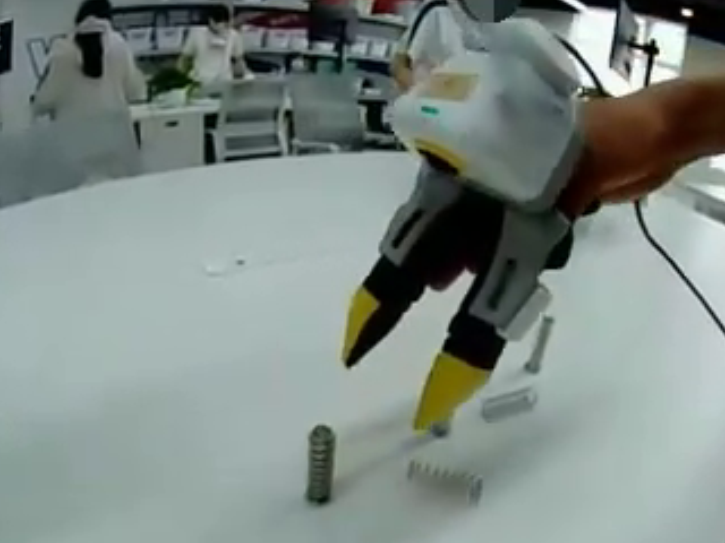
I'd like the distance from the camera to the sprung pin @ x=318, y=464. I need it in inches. 10.1 in
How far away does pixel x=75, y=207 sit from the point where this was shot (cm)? 82.2 cm
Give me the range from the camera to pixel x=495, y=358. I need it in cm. 22.6 cm
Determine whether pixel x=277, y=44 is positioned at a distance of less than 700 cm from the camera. yes
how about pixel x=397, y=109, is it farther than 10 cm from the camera yes
